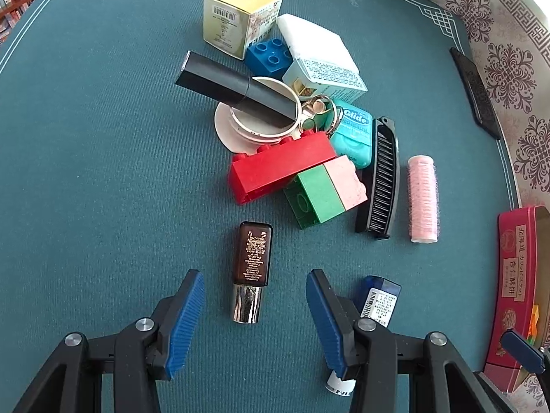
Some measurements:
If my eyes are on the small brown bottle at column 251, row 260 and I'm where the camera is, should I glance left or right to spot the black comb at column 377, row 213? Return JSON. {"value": "right"}
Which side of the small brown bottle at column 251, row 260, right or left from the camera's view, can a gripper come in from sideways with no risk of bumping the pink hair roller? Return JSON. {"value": "left"}
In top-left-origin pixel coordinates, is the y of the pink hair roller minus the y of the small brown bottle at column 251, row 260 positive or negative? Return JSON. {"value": "negative"}
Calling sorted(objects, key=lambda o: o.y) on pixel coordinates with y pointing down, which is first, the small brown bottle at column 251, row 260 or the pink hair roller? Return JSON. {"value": "the pink hair roller"}
